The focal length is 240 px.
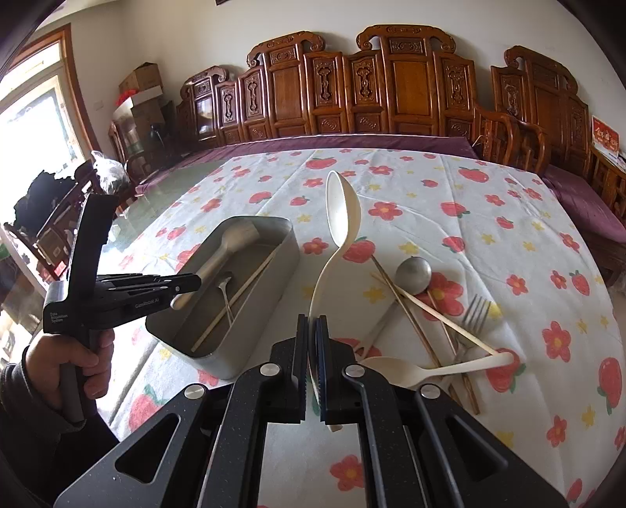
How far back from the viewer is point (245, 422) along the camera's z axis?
0.054 meters

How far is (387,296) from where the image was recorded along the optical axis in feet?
0.865

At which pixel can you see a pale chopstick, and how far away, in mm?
[444,318], 220 mm

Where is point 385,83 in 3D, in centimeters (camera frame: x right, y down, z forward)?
(37.7, -92.5, 93.4)

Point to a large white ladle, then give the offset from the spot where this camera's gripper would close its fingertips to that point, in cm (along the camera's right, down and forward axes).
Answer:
(342, 218), offset (1.9, -6.6, 2.7)

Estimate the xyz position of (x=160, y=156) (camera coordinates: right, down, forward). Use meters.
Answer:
(-1.189, -0.849, 1.490)

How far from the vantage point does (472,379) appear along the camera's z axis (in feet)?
0.563

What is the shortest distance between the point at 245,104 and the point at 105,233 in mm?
1560

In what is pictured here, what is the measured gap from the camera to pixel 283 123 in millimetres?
1272

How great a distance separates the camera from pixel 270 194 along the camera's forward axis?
493mm

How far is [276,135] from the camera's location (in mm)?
1331

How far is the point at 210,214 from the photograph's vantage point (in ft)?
1.602

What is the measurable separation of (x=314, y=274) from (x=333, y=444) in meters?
0.202

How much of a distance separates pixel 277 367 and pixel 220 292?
0.838 ft

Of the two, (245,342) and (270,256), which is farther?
(270,256)

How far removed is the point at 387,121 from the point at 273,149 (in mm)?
609

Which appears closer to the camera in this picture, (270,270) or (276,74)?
(270,270)

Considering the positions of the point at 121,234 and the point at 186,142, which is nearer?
the point at 121,234

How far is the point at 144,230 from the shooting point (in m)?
0.520
